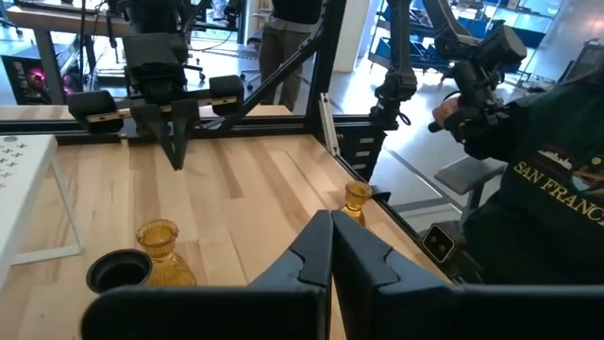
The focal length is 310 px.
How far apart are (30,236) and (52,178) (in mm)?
132

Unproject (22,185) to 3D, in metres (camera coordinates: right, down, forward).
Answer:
(-0.226, 0.010, 0.243)

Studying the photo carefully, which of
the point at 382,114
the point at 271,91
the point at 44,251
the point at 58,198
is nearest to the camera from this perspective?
the point at 44,251

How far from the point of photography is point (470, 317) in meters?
0.035

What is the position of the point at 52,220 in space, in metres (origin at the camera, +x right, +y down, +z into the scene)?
(-0.347, 0.065, 0.417)

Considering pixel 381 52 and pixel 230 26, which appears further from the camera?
pixel 381 52

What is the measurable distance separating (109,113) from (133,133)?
0.305 meters

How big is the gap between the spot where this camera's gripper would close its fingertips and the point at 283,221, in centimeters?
39.6

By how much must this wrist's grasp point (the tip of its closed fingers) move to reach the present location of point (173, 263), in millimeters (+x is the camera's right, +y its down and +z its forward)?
(-156, 82, 230)

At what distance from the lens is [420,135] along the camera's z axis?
3274 mm

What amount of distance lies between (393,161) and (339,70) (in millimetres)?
2211

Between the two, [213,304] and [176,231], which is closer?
[213,304]

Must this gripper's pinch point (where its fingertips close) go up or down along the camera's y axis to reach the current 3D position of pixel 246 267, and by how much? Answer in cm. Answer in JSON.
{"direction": "down", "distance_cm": 10.7}

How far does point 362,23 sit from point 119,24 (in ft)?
10.908

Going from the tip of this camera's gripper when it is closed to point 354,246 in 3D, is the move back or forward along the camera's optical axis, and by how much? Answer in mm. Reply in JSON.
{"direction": "back", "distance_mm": 34}

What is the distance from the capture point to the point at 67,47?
213.6 centimetres

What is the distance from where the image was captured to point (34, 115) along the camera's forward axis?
2.132 feet

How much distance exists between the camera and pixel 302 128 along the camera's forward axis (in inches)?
31.05

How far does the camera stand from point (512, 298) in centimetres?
3.5

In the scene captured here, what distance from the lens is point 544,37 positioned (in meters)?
3.994

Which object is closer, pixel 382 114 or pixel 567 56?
pixel 382 114

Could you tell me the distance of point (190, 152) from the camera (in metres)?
0.626

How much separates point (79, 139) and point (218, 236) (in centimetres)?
37.0

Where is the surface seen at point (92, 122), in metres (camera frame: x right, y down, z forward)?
(-0.237, -0.057, 0.338)

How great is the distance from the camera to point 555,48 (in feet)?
12.838

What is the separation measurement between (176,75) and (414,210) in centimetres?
199.5

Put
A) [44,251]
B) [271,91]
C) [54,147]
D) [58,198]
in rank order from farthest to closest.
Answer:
[271,91] > [58,198] > [44,251] > [54,147]
